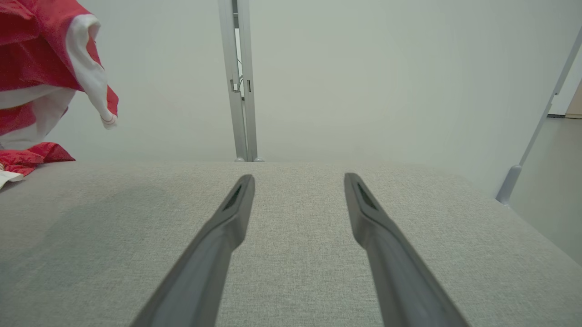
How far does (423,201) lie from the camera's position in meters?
0.36

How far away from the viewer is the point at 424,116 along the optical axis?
733 mm

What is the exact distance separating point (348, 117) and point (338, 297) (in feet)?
2.00

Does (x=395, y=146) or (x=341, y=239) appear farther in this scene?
(x=395, y=146)

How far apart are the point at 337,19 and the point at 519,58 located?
22.52 inches

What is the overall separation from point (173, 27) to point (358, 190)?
763 millimetres

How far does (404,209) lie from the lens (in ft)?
1.12

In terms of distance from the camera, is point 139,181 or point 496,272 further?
point 139,181

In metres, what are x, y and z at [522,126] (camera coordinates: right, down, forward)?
(0.794, -0.125, 0.739)

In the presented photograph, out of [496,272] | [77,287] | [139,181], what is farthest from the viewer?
[139,181]

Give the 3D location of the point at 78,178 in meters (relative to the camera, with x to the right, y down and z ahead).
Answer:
(-0.397, 0.031, 0.406)

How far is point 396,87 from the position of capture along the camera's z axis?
695 mm

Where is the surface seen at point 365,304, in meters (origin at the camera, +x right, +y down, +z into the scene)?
(0.071, 0.136, 0.211)

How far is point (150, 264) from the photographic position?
0.789 ft

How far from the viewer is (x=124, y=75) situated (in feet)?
2.26

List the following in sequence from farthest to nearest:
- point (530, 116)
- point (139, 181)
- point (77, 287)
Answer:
point (530, 116), point (139, 181), point (77, 287)

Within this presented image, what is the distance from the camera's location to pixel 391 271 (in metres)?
0.06

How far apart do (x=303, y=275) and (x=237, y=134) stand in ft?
2.00

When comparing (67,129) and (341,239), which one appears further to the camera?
(67,129)

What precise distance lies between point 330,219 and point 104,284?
265 millimetres

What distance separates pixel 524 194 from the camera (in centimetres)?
81.3

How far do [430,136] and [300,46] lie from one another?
525mm

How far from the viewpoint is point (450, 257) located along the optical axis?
10.37 inches
